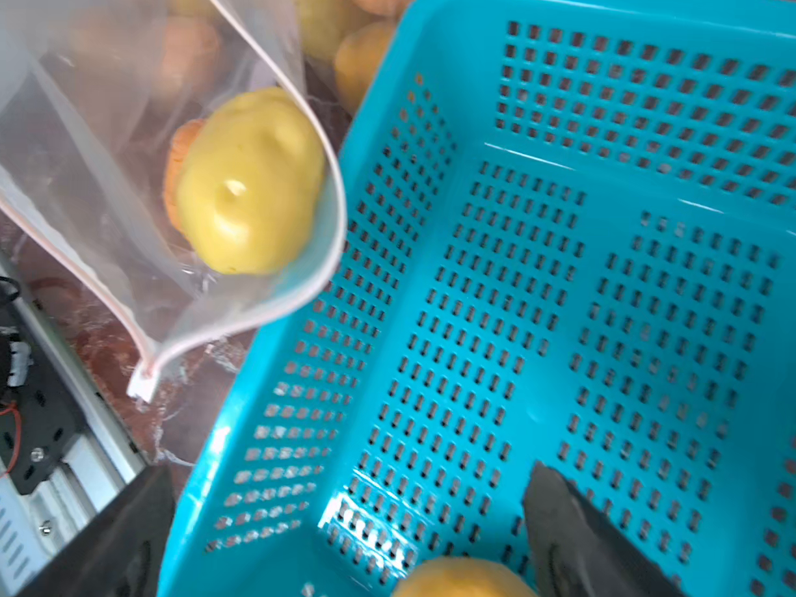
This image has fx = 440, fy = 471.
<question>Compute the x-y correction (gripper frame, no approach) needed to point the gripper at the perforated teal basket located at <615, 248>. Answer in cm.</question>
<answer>16.1 cm to the right, 3.7 cm down.</answer>
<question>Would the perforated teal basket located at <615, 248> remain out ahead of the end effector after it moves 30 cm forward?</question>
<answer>No.</answer>
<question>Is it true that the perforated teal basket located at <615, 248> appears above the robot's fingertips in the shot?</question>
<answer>Yes.</answer>
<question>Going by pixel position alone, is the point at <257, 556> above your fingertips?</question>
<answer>No.</answer>
